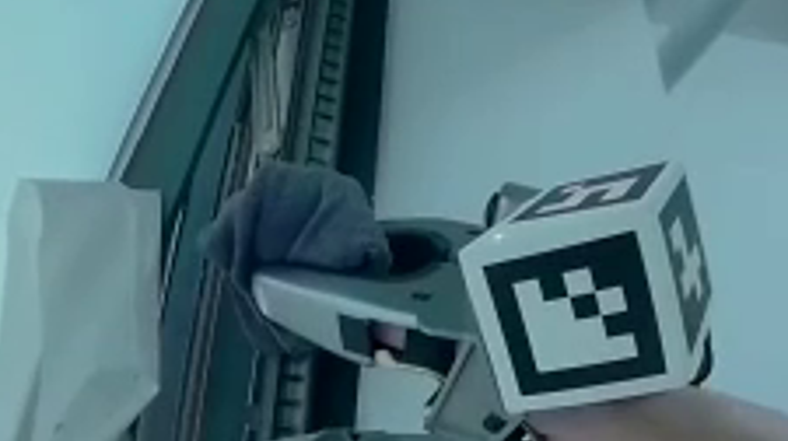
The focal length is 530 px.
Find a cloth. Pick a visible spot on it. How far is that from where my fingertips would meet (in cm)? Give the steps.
Where the fingertips would meet: at (383, 419), depth: about 11.0 cm
Cloth: at (302, 215), depth: about 25.3 cm
Forward = object depth - fingertip depth = 25.3 - 11.0 = 14.3 cm
Right of the fingertips: about -2.9 cm
Down from the fingertips: about -3.5 cm
Total distance = sqrt(forward^2 + right^2 + down^2) = sqrt(14.3^2 + (-2.9)^2 + (-3.5)^2) = 15.0 cm
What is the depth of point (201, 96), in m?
0.362
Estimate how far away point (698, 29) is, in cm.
111.6
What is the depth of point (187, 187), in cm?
34.5
